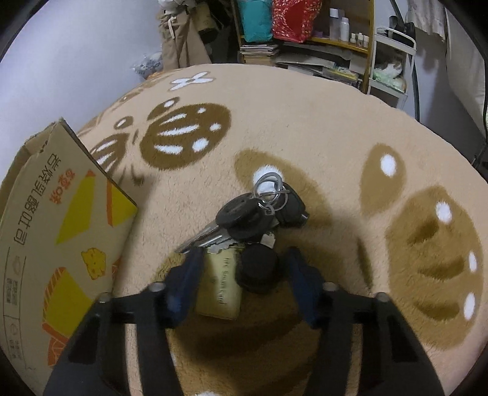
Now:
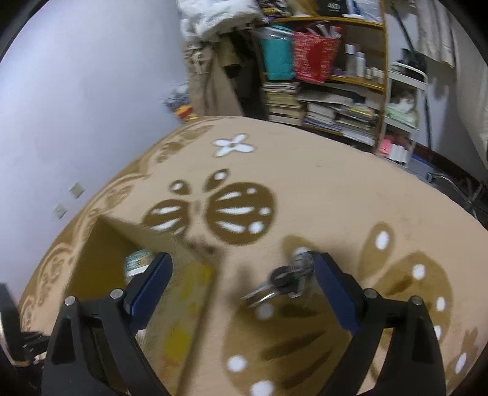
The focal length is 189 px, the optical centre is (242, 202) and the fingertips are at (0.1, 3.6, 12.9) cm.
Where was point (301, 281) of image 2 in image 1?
[268, 215]
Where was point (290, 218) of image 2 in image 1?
[248, 132]
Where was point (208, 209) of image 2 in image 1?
[146, 136]
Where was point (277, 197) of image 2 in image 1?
[233, 114]
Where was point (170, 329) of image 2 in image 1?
[50, 281]
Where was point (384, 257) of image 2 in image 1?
[395, 186]
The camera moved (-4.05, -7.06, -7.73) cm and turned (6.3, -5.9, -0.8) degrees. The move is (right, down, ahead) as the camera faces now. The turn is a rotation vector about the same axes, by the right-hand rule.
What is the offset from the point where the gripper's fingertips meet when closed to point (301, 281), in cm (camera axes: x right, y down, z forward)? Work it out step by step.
Match in image 1: (268, 215)
Lens distortion: too large to triangulate
Estimated depth ≈ 19.4 cm
Right of the camera ≈ 6.7 cm
Down from the camera ≈ 9.0 cm
Offset = (right, down, depth) − fingertips = (6.7, 9.0, 19.4) − (0.1, 3.6, 12.9) = (6.6, 5.4, 6.5) cm
Between the fingers? no
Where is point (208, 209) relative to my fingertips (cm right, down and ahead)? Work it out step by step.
Match in image 1: (146, 136)
Lens distortion: too large to triangulate
Estimated depth ≈ 29.5 cm
Right of the camera ≈ -5.5 cm
Down from the camera ≈ 1.1 cm
Offset = (right, down, depth) − fingertips = (-5.5, 1.1, 29.5) − (0.1, 3.6, 12.9) = (-5.6, -2.5, 16.6) cm
Between the fingers? no
